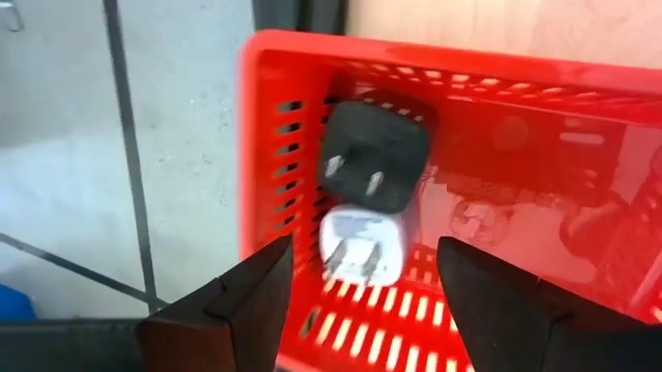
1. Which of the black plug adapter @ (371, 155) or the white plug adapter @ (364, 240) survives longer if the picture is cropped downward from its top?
The white plug adapter.
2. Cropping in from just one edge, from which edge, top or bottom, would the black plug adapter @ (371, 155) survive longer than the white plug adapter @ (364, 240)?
Bottom.
